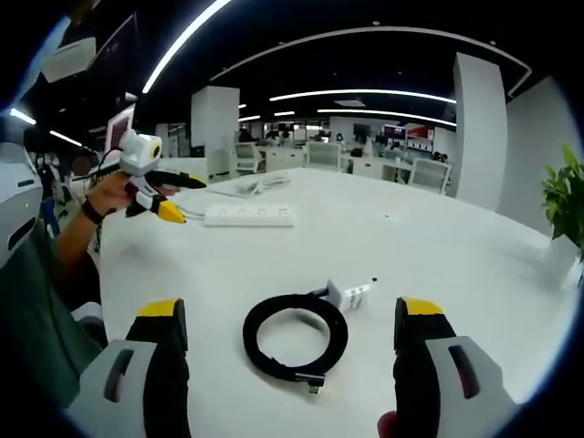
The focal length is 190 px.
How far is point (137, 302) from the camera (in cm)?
18.4
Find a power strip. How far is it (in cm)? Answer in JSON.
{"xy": [249, 214], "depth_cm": 41.9}
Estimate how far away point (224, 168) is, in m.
4.247
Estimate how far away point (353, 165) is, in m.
2.377
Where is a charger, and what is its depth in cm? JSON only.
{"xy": [349, 294], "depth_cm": 18.7}
